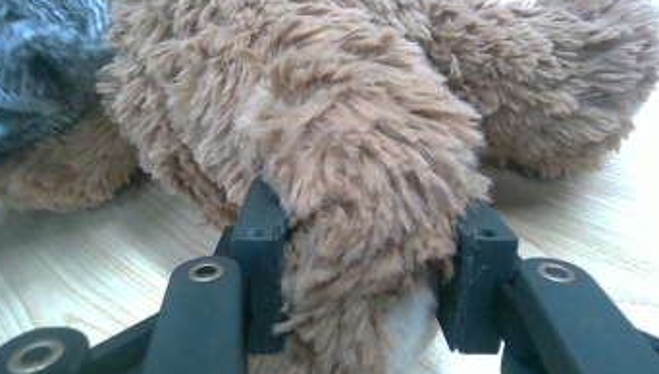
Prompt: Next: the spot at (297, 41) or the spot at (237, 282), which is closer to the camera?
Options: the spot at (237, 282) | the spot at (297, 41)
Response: the spot at (237, 282)

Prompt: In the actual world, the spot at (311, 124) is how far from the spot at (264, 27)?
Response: 2.7 cm.

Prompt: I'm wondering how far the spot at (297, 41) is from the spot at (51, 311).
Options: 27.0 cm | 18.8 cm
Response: 18.8 cm

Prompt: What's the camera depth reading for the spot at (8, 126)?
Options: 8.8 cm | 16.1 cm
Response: 16.1 cm

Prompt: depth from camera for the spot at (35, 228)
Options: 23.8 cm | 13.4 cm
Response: 23.8 cm

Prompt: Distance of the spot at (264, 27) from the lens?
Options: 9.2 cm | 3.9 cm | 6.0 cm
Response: 9.2 cm

